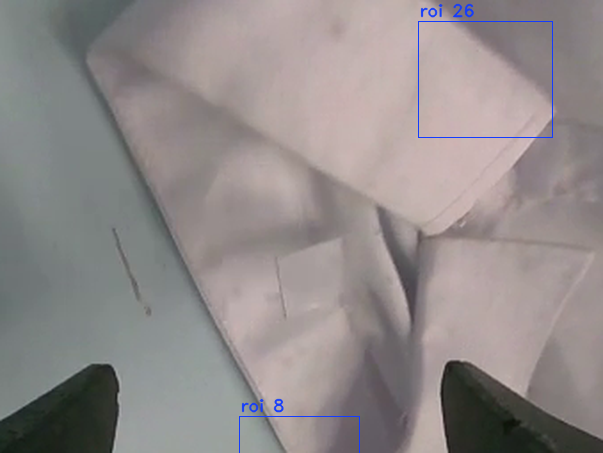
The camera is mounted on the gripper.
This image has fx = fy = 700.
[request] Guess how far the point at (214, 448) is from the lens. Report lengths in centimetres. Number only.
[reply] 19.7
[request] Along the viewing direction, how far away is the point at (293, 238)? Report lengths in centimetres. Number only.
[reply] 19.0
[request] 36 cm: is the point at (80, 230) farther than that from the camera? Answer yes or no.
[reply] no
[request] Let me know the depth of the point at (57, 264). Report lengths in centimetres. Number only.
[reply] 16.0
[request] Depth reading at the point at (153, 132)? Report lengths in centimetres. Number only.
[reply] 16.4
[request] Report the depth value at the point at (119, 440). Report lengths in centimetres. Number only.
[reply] 18.1
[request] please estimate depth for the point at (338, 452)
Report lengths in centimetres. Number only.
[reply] 22.1
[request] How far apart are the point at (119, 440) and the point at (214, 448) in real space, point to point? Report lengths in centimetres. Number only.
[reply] 2.9
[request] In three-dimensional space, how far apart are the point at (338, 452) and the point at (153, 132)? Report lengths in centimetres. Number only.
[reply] 12.0
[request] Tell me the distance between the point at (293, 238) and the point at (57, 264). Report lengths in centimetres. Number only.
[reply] 6.2
